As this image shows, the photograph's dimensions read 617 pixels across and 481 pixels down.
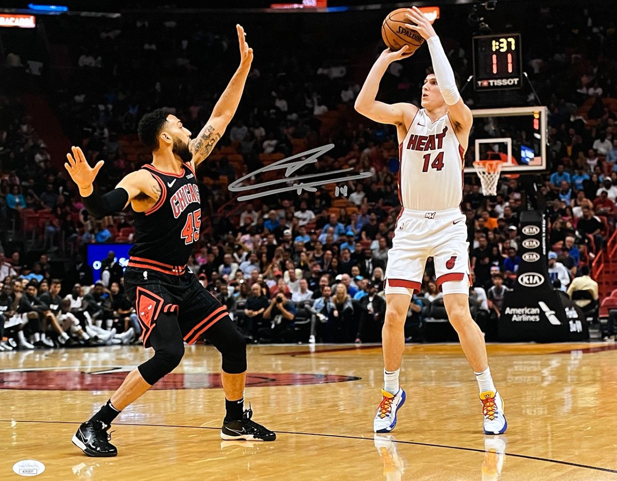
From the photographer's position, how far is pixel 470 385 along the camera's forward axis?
8.28 metres

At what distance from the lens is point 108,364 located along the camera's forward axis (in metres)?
11.9

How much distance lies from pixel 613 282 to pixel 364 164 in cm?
702

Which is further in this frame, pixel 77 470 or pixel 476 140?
pixel 476 140

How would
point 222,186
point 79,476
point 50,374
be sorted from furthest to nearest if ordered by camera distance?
1. point 222,186
2. point 50,374
3. point 79,476

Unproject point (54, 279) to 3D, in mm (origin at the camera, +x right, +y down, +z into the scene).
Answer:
(-5209, 797, 18375)

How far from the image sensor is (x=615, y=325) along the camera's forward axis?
1584cm

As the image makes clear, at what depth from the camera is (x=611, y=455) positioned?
453 centimetres

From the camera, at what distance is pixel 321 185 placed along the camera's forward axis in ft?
72.9

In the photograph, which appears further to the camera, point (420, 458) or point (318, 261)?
point (318, 261)

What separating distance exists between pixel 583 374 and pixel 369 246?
999cm

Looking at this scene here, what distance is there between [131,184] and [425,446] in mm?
2196

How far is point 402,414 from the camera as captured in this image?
251 inches

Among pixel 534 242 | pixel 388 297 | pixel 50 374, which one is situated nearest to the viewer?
pixel 388 297

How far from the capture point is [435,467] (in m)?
4.33

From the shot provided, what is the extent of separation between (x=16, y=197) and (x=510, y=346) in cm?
1288

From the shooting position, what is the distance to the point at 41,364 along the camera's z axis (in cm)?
1228

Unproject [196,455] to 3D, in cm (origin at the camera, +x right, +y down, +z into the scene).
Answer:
(-60, 115, 480)

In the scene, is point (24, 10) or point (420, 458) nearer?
point (420, 458)

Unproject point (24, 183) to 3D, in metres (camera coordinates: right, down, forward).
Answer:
(-7.12, -1.44, 22.48)

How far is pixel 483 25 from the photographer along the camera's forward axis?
14.9 metres

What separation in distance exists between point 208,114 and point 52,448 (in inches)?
827

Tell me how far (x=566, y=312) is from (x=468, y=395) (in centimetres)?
803
